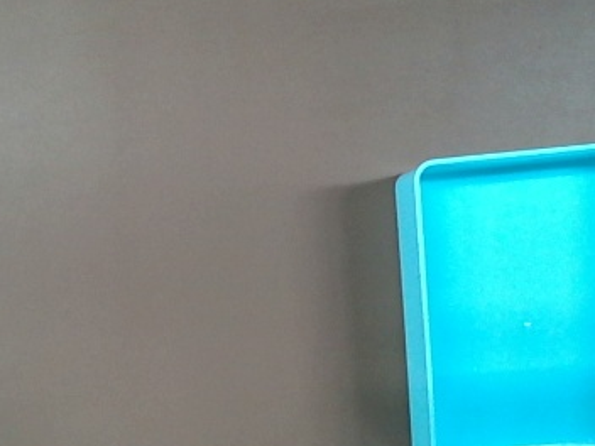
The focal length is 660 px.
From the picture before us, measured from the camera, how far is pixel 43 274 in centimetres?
57.2

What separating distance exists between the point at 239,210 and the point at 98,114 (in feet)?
0.49

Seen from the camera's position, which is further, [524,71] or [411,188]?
[524,71]

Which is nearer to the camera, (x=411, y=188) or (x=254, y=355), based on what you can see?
(x=411, y=188)

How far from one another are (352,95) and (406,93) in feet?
0.16

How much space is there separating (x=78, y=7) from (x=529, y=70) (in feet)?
1.31

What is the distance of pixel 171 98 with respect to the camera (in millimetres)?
574

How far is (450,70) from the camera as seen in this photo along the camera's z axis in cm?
59.8

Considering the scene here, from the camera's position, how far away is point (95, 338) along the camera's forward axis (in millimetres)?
581

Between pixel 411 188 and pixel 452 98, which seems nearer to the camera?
pixel 411 188

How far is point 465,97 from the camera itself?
601mm

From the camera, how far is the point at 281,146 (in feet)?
1.93

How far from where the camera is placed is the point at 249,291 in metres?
0.59

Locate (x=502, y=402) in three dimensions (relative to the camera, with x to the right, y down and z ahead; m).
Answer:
(0.190, 0.169, 0.626)

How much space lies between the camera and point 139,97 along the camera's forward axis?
571 millimetres

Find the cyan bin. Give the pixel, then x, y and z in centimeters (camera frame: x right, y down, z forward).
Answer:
(414, 358), at (9.8, 11.6, 56.7)

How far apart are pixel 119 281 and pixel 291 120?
21.1cm

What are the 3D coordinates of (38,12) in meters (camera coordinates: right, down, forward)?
(-0.227, -0.184, 0.557)
